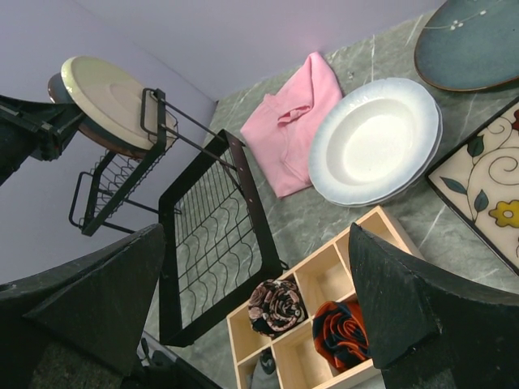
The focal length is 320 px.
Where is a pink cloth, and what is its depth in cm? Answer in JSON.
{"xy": [278, 133], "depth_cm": 70.4}
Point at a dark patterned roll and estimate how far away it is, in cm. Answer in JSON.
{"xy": [276, 309], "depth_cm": 45.5}
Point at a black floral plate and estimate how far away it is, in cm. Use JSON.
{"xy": [474, 178], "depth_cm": 38.4}
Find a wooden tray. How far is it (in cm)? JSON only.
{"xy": [323, 275], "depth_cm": 48.6}
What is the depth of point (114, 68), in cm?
57.9
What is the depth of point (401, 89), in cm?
46.1
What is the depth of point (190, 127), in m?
1.005
